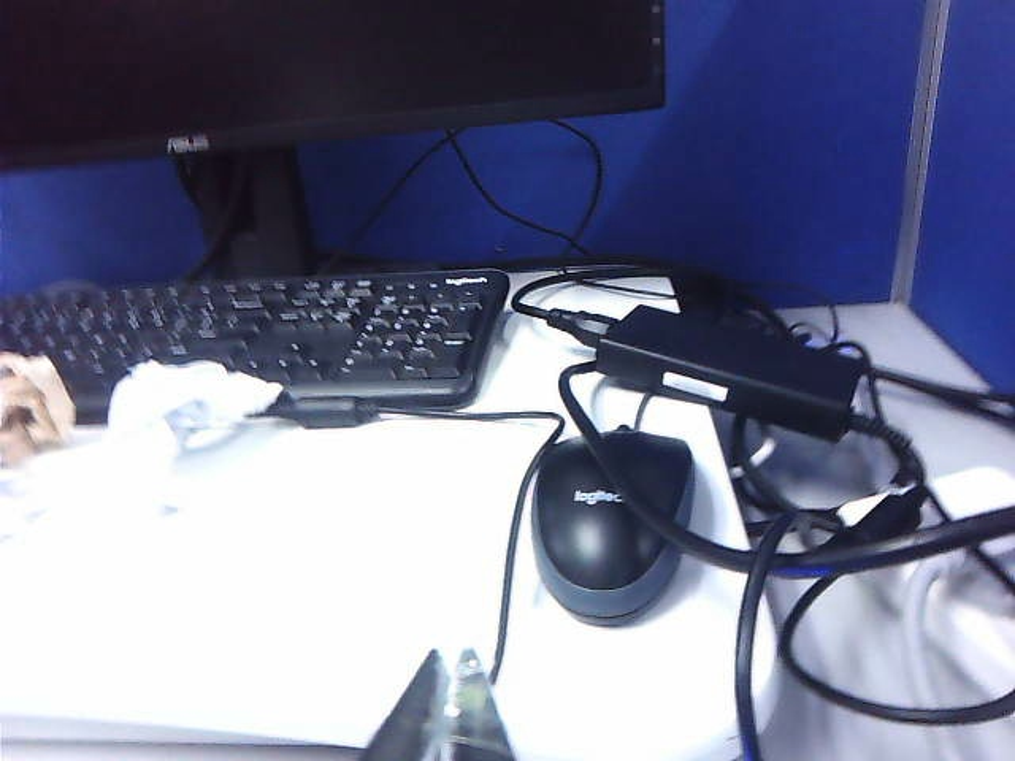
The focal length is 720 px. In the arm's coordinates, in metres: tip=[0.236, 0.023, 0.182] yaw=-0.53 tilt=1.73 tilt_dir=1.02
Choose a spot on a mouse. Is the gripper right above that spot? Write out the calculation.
Mouse: pixel (606, 525)
Where the gripper would land: below the image
Gap right in the image ≈ 0.028 m
Gap up in the image ≈ 0.142 m
Image right, in the arm's axes = (cos(yaw), sin(yaw)) = (cos(-0.53), sin(-0.53)) = (0.863, -0.506)
Image up, in the arm's axes = (-sin(yaw), cos(yaw)) = (0.506, 0.863)
Move = gap right · image right + gap up · image up = 0.028 · (0.863, -0.506) + 0.142 · (0.506, 0.863) = (0.096, 0.108) m
Target = tip + move = (0.236, 0.023) + (0.096, 0.108) = (0.332, 0.131) m
Length of the move = √(0.096² + 0.108²) = 0.144 m
Lined up (within 0.02 m)? 0.144 ≥ 0.02, so no
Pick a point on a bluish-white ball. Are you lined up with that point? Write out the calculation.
Bluish-white ball: pixel (183, 405)
Where the gripper would land: below the image
Gap right in the image ≈ -0.181 m
Gap up in the image ≈ 0.269 m
Image right, in the arm's axes = (cos(yaw), sin(yaw)) = (cos(-0.53), sin(-0.53)) = (0.863, -0.506)
Image up, in the arm's axes = (-sin(yaw), cos(yaw)) = (0.506, 0.863)
Move = gap right · image right + gap up · image up = -0.181 · (0.863, -0.506) + 0.269 · (0.506, 0.863) = (-0.020, 0.324) m
Target = tip + move = (0.236, 0.023) + (-0.020, 0.324) = (0.216, 0.347) m
Length of the move = √((-0.020)² + 0.324²) = 0.325 m
Lined up (within 0.02 m)? 0.325 ≥ 0.02, so no
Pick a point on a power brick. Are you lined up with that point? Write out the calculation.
Power brick: pixel (738, 370)
Where the gripper would land: below the image
Gap right in the image ≈ 0.108 m
Gap up in the image ≈ 0.272 m
Image right, in the arm's axes = (cos(yaw), sin(yaw)) = (cos(-0.53), sin(-0.53)) = (0.863, -0.506)
Image up, in the arm's axes = (-sin(yaw), cos(yaw)) = (0.506, 0.863)
Move = gap right · image right + gap up · image up = 0.108 · (0.863, -0.506) + 0.272 · (0.506, 0.863) = (0.231, 0.180) m
Target = tip + move = (0.236, 0.023) + (0.231, 0.180) = (0.467, 0.203) m
Length of the move = √(0.231² + 0.180²) = 0.293 m
Lined up (within 0.02 m)? 0.293 ≥ 0.02, so no
